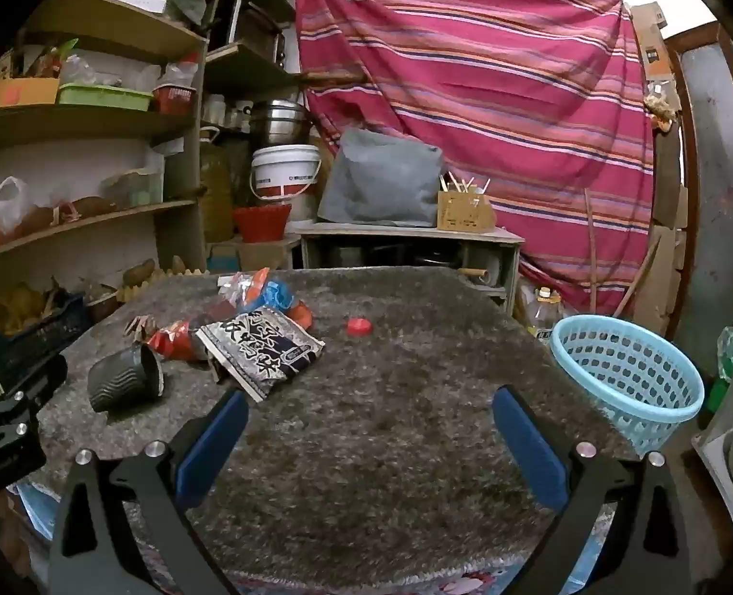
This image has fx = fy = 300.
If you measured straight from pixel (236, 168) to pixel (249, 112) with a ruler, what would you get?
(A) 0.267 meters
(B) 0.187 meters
A
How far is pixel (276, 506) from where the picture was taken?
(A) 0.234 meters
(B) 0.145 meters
B
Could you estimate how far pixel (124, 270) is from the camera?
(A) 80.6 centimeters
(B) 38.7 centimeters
A
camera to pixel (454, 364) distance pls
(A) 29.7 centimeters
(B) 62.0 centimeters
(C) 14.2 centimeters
A
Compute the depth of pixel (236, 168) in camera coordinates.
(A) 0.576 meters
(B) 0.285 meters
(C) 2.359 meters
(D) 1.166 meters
D
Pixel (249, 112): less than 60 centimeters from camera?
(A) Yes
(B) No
B
